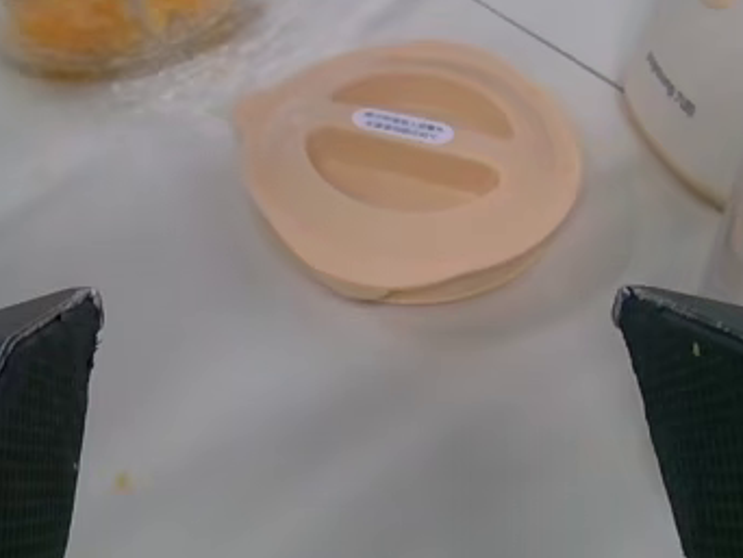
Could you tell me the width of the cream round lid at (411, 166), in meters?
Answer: 0.127 meters
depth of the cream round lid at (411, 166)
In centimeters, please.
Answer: 32.7 centimeters
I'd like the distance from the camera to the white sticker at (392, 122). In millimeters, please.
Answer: 332 millimeters
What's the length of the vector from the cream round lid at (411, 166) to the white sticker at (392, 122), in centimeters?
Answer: 1.9 centimeters
